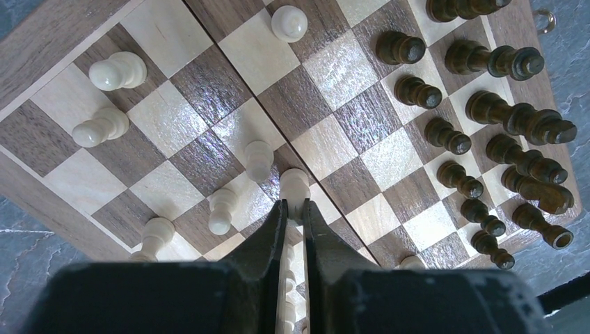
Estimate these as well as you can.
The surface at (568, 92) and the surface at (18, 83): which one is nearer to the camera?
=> The surface at (18, 83) is nearer the lens.
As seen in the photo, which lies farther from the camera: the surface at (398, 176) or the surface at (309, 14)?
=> The surface at (398, 176), it's more distant.
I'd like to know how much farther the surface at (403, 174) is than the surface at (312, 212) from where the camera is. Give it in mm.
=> About 67 mm further away.
